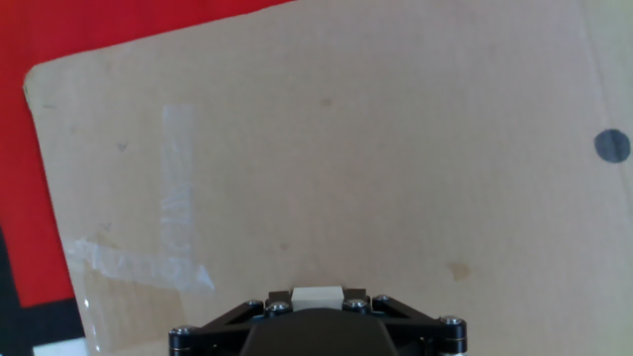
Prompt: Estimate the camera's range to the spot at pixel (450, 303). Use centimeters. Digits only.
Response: 26.1

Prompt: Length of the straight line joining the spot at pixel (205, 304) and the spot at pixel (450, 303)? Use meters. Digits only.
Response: 0.143

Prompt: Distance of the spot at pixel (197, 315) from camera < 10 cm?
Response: no

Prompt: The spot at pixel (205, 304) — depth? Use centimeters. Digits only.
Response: 26.3

